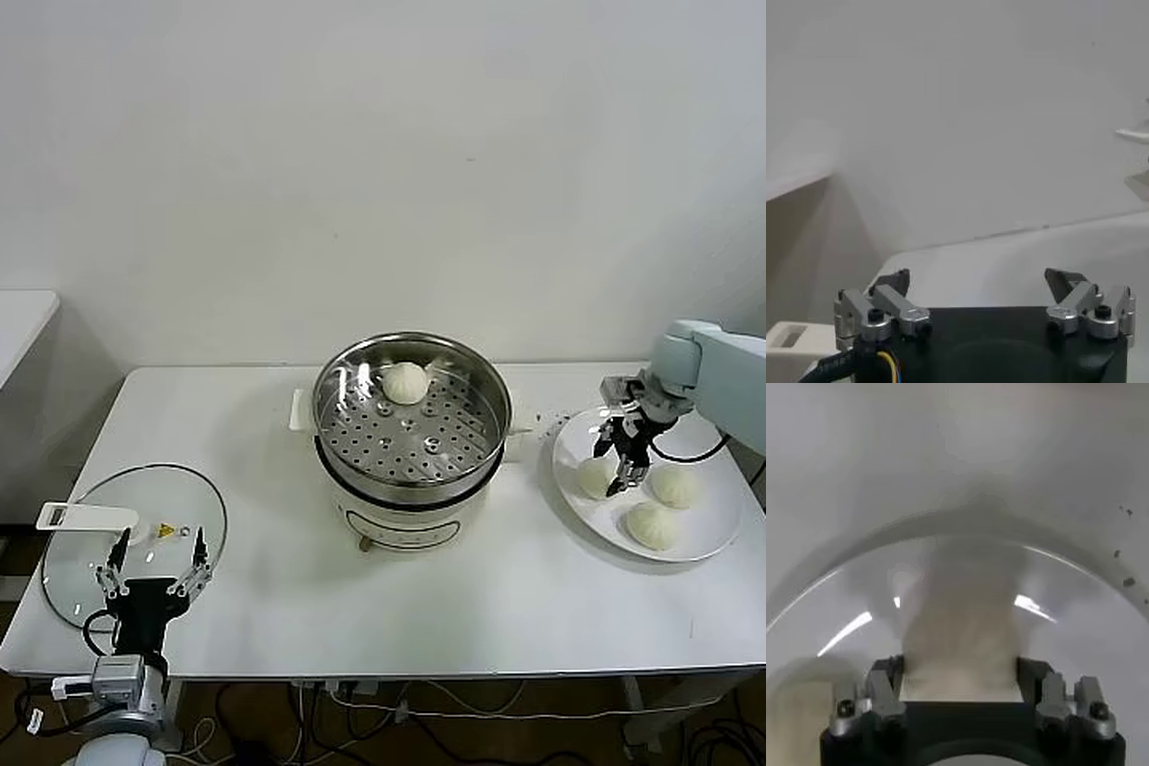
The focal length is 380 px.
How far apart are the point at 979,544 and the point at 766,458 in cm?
16.0

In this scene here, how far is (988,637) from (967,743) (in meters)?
0.124

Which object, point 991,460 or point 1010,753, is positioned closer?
point 1010,753

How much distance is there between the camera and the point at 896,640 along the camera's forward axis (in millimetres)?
254

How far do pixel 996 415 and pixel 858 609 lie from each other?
0.543 ft

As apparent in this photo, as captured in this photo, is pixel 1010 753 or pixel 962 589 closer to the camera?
pixel 1010 753

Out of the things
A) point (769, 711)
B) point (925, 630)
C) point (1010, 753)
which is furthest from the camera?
point (925, 630)

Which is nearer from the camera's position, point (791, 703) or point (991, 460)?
point (791, 703)

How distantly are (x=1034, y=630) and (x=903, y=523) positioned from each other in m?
0.115

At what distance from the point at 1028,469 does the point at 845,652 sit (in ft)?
0.585

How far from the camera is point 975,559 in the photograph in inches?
9.69

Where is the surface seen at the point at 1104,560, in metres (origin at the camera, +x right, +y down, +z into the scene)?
(0.104, -0.010, 0.275)

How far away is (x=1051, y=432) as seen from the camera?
27.5 centimetres

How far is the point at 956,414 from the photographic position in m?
0.270

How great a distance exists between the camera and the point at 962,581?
0.250 metres

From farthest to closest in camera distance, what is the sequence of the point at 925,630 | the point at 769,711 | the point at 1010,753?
the point at 925,630 → the point at 769,711 → the point at 1010,753

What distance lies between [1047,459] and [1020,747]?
0.671ft

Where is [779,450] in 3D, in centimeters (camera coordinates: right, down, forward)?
(-12.4, -8.6, 26.0)

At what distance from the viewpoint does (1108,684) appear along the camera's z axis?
26.0 cm

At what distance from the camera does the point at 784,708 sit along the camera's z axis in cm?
21.7

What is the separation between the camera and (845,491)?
263 millimetres

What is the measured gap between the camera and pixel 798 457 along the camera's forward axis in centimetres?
26.1

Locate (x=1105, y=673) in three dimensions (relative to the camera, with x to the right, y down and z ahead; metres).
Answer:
(0.099, 0.067, 0.259)
